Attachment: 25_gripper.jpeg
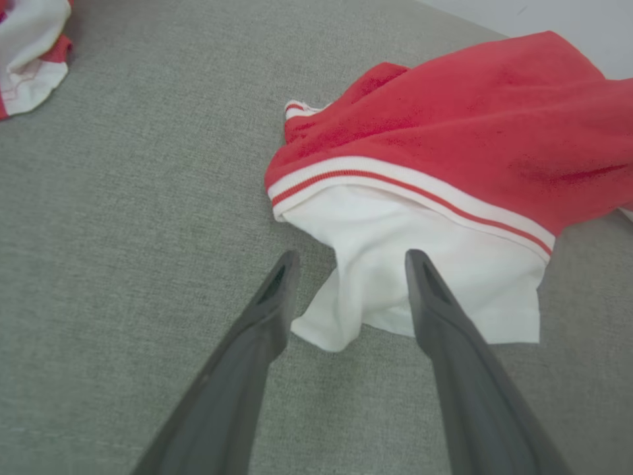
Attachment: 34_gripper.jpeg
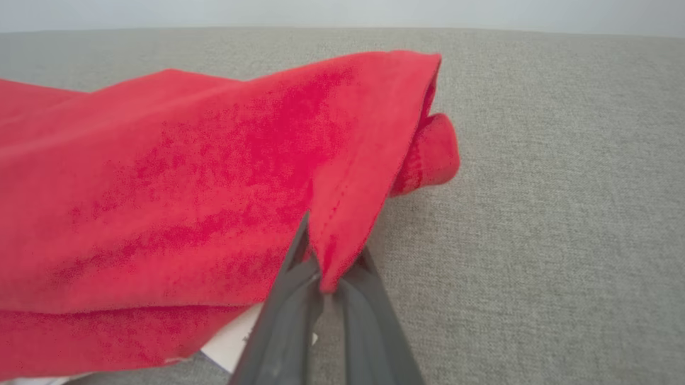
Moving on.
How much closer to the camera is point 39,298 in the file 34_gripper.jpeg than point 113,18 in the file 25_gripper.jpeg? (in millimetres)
88 millimetres
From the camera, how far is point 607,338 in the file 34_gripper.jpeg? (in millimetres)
119 millimetres
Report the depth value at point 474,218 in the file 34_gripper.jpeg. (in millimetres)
156 millimetres
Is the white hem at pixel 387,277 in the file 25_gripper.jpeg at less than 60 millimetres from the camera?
no
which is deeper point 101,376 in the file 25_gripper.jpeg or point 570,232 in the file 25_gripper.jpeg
point 570,232 in the file 25_gripper.jpeg
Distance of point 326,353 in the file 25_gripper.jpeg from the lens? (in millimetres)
144 millimetres
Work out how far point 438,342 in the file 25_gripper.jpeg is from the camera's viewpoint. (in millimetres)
77 millimetres
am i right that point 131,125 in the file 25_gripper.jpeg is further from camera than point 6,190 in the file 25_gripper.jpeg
yes
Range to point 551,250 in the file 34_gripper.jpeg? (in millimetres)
142 millimetres
